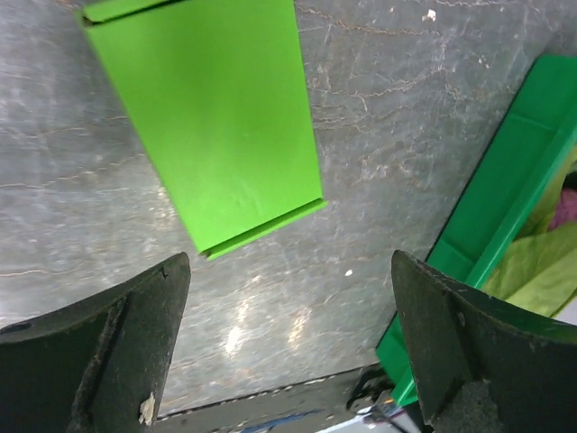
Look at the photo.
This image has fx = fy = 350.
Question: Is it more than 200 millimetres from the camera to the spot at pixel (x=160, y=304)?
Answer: No.

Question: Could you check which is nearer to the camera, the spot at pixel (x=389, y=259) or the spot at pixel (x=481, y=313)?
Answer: spot at pixel (x=481, y=313)

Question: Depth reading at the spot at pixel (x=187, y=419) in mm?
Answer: 318

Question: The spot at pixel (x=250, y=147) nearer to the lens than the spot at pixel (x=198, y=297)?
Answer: Yes.

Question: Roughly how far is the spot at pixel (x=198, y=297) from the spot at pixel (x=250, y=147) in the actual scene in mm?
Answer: 124

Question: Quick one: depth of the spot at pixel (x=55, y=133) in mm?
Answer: 157

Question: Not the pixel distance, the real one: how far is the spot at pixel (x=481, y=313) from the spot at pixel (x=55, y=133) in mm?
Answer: 179

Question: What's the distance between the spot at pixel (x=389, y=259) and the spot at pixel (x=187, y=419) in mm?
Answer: 236

